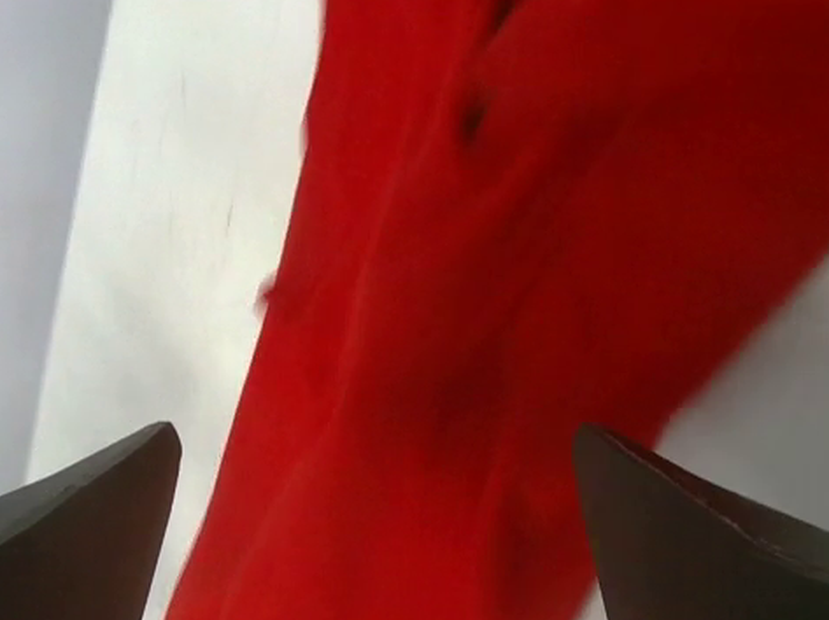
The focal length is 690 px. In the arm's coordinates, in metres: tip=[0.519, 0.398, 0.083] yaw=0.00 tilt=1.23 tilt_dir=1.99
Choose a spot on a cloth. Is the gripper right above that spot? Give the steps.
Cloth: at (516, 282)
Going straight down, the gripper lands at: (514, 445)
Offset right in the picture ≈ 0.009 m
Offset up in the picture ≈ 0.041 m
Picture right, in the arm's axes = (cos(yaw), sin(yaw)) = (cos(0.00), sin(0.00)) = (1.000, 0.000)
Picture up, in the arm's axes = (-sin(yaw), cos(yaw)) = (0.000, 1.000)
Move = offset right · picture right + offset up · picture up = 0.009 · (1.000, 0.000) + 0.041 · (0.000, 1.000) = (0.009, 0.041) m
Goal = tip + move = (0.519, 0.398) + (0.009, 0.041) = (0.528, 0.439) m
Distance to move = √(0.009² + 0.041²) = 0.042 m
Lined up (within 0.02 m)? 0.042 ≥ 0.02, so no
